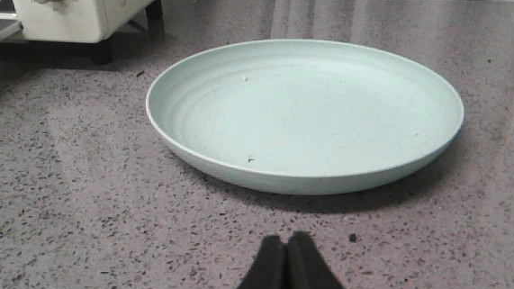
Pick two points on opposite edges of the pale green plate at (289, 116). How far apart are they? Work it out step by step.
Actual size ≈ 18.4 cm
Edges: (149, 117), (463, 117)
Size in the image = 463 − 149 = 314 px
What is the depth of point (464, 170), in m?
0.260
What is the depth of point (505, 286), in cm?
18.7
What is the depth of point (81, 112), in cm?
31.2
